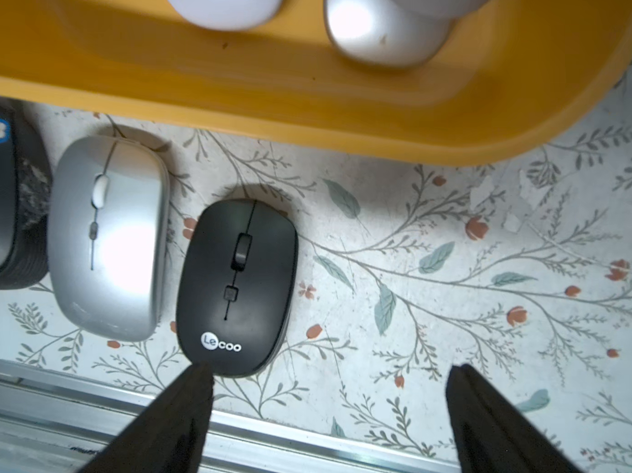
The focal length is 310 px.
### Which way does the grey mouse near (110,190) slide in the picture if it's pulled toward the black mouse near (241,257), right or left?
right

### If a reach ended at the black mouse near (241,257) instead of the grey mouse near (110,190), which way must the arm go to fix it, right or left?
left

